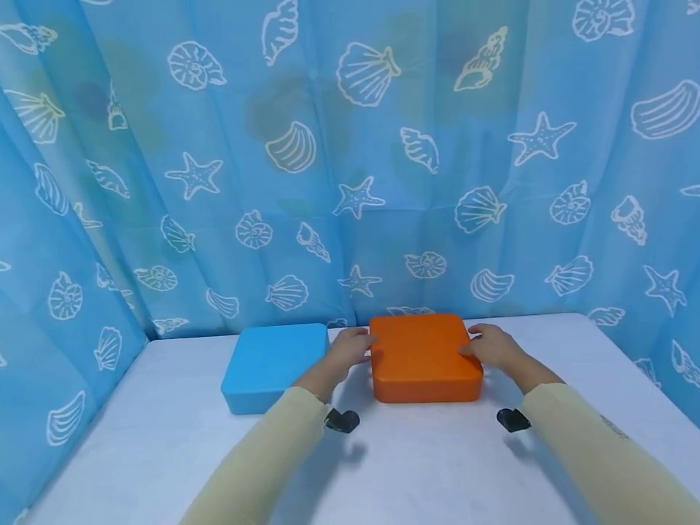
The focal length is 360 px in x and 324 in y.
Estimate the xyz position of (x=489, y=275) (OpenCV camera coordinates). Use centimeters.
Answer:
(28.7, 3.0, 76.6)

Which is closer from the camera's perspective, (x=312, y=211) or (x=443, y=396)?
(x=443, y=396)

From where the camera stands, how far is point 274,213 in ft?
2.324

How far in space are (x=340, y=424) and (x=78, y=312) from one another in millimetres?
488

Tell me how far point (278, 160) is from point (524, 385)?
0.552 m

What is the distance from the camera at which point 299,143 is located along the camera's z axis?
0.621 meters

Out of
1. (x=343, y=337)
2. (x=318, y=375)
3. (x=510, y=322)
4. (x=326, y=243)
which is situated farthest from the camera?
(x=510, y=322)

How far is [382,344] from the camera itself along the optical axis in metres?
0.680

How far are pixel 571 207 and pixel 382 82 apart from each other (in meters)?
0.429

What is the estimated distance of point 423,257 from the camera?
0.742m

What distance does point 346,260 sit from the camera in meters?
0.750

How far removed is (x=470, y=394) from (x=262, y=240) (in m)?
0.497

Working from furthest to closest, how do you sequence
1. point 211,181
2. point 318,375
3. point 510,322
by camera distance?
point 510,322 > point 211,181 > point 318,375

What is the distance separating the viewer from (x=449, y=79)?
0.570 metres

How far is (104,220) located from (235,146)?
0.344 m

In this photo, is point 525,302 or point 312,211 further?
point 525,302

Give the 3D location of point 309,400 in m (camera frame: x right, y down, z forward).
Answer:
(-0.055, 0.207, 0.487)

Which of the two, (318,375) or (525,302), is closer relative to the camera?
(318,375)

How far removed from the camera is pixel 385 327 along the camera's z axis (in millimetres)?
722

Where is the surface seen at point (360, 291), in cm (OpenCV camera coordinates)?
(2.1, 7.0, 79.4)

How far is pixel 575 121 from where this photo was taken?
62.3 centimetres

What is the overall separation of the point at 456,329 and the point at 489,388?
0.411 ft

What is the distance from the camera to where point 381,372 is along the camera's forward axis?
0.635 m
